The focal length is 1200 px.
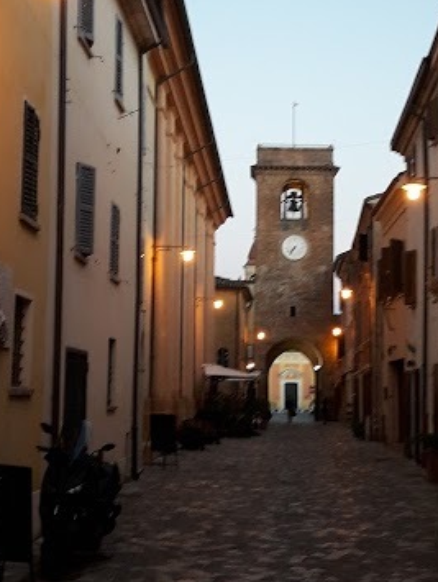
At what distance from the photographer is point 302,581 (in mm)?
10522

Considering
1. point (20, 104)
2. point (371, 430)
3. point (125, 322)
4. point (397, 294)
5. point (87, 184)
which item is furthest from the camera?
point (371, 430)

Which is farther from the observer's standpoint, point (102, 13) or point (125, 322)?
point (125, 322)

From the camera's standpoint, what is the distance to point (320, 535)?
13802mm

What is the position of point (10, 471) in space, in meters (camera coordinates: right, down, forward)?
(-1.50, 1.30, 8.82)

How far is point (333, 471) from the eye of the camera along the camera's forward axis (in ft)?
79.9

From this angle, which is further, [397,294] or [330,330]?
[330,330]

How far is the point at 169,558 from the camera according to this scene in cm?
1200

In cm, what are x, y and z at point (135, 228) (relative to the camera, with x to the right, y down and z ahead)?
(-153, -115, 2204)

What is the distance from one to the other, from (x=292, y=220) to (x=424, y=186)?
1598 inches

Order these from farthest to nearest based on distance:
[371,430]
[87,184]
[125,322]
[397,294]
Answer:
[371,430]
[397,294]
[125,322]
[87,184]

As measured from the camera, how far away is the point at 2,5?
1162cm

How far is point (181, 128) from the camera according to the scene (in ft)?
104

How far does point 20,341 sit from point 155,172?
41.8ft

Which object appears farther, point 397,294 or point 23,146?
point 397,294

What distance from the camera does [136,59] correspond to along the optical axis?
22.3m

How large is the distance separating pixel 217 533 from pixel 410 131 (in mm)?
16262

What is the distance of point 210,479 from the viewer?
2204cm

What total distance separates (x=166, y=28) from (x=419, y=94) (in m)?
5.56

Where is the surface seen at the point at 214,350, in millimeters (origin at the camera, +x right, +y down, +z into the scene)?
(-214, 2742, 56146)

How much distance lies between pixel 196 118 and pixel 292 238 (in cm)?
2846

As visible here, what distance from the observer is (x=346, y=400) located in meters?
56.7

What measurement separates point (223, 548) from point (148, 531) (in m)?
1.62
